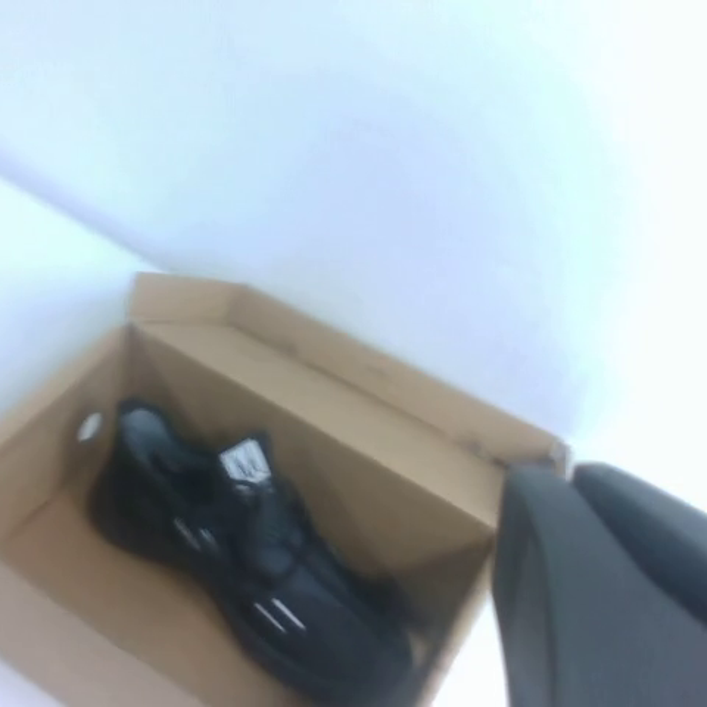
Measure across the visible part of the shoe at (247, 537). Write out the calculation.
True size ≈ 24.5 cm
Edges: (118, 431), (408, 670)
Apparent size = sqrt((408 - 118)^2 + (670 - 431)^2) = 376 px
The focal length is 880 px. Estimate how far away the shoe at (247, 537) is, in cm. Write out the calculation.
Depth = focal length * true size / apparent size = 880 * 24.5 / 376 = 57.3 cm
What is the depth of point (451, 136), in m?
0.649
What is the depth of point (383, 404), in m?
0.778
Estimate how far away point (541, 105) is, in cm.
59.7
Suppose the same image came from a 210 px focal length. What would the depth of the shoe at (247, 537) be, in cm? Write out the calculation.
Depth = focal length * true size / apparent size = 210 * 24.5 / 376 = 13.7 cm
